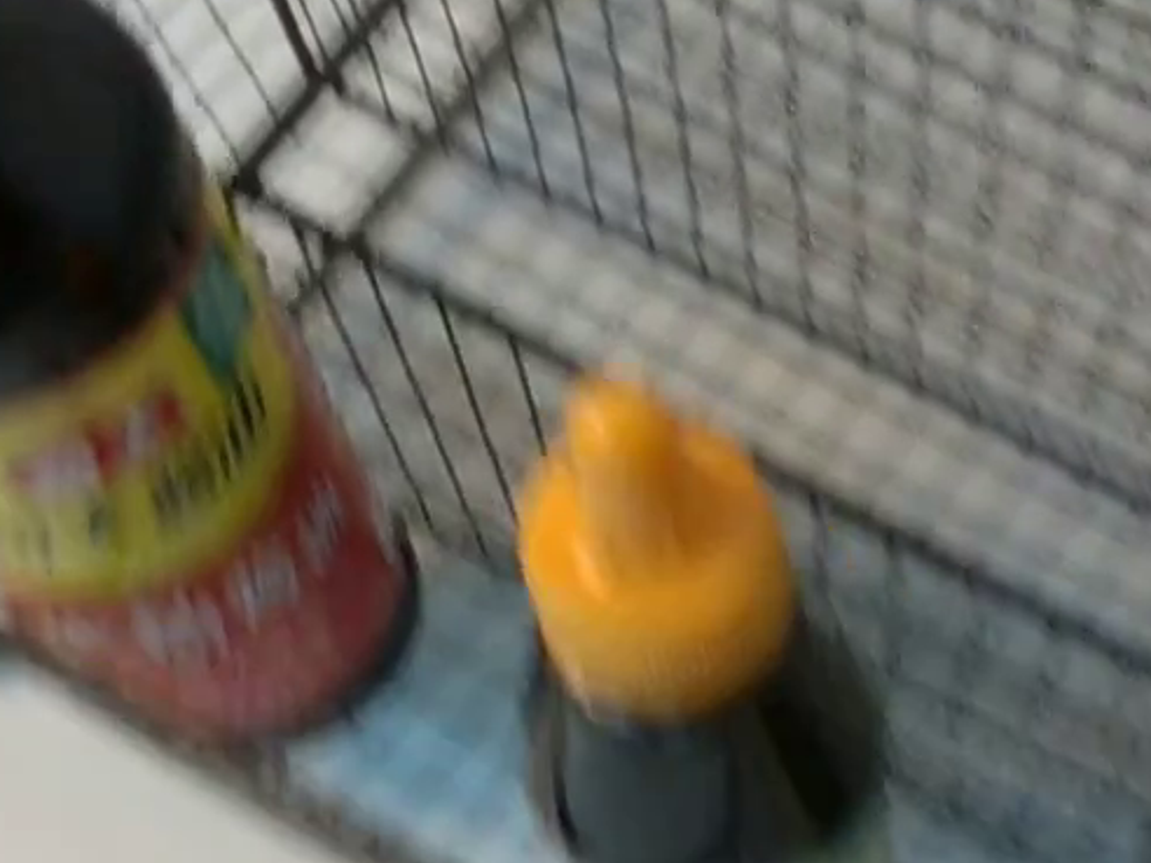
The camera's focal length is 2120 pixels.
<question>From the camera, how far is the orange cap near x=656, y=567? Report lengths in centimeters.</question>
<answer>26.2</answer>
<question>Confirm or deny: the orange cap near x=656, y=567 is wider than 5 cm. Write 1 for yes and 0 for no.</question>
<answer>0</answer>
